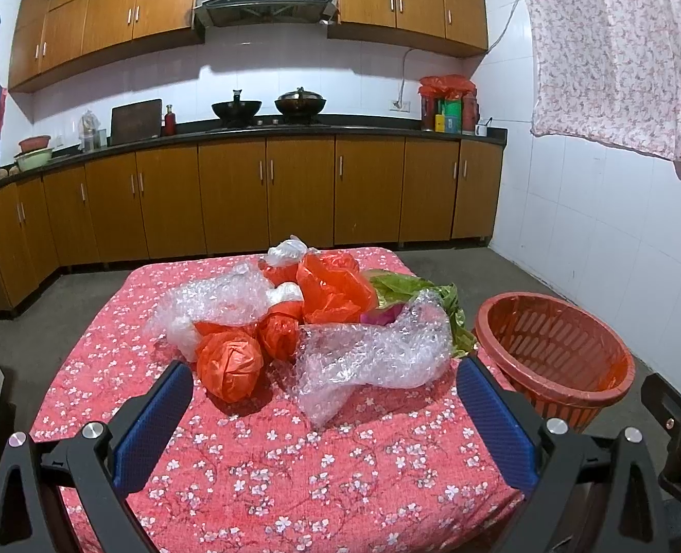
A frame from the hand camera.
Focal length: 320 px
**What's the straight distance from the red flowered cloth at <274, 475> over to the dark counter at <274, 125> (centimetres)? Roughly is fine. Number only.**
171

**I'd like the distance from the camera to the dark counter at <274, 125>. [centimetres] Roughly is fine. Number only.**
158

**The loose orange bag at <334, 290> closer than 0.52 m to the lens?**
Yes

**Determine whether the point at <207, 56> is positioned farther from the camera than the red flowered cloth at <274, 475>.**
Yes

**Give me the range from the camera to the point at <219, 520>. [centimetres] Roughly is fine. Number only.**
17

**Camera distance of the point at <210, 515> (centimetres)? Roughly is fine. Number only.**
17

